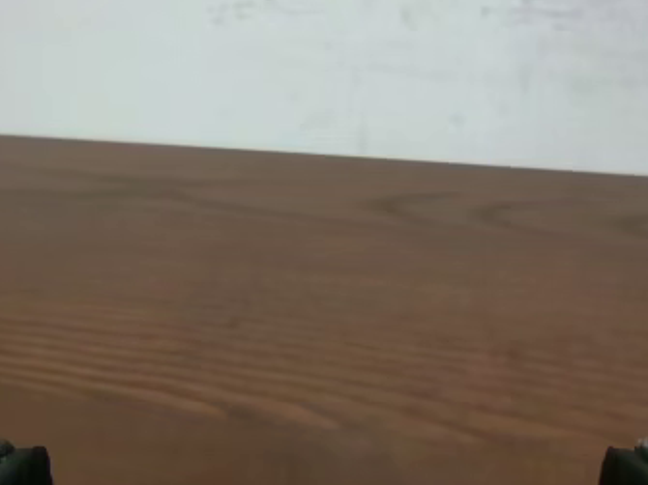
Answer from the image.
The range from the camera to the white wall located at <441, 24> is 550 mm.
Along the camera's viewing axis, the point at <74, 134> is 654 mm out.
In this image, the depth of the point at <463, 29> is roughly 551 mm.
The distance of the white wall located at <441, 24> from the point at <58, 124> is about 396 mm.
